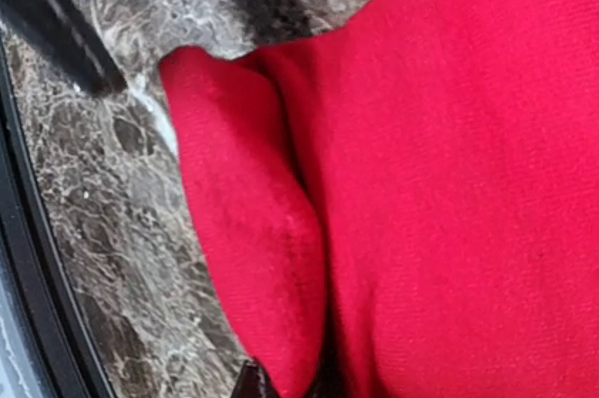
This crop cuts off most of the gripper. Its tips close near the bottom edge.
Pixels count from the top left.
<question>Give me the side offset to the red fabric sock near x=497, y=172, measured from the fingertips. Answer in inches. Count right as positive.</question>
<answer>1.1</answer>
